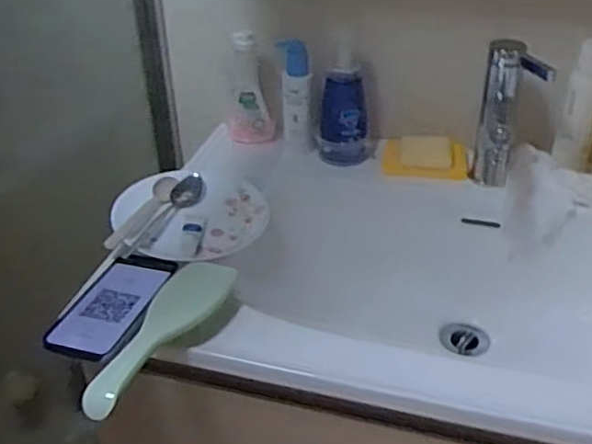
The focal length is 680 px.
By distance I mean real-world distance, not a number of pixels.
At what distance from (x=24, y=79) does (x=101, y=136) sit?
247 mm

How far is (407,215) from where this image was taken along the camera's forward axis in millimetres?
904

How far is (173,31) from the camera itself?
3.388 feet

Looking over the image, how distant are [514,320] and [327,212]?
0.274 meters

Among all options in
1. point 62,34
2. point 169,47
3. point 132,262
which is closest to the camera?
point 132,262

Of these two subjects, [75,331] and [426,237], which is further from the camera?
[426,237]

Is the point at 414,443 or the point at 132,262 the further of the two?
the point at 414,443

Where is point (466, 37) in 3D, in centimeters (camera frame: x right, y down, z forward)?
(23.5, -25.5, 94.3)

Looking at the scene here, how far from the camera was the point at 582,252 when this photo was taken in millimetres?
856

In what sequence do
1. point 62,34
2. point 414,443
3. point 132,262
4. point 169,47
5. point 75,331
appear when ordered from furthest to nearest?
point 414,443
point 169,47
point 62,34
point 132,262
point 75,331

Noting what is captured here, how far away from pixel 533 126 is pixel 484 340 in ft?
0.939

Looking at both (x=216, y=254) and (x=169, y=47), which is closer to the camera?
(x=216, y=254)

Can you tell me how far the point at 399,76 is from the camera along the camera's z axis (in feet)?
3.134

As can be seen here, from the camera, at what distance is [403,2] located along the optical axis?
92.2 centimetres

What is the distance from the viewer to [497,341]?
2.905 ft

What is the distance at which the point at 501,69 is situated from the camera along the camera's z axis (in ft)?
2.647

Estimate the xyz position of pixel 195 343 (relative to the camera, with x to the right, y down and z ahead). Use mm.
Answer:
(-97, 117, 659)

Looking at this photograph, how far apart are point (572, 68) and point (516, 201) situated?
0.177m

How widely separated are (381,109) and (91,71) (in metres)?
0.415

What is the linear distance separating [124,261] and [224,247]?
0.380ft

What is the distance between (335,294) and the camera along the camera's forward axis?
0.874m

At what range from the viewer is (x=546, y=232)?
860 mm

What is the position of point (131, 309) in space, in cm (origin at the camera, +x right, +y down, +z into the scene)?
(-16.4, 8.7, 67.8)
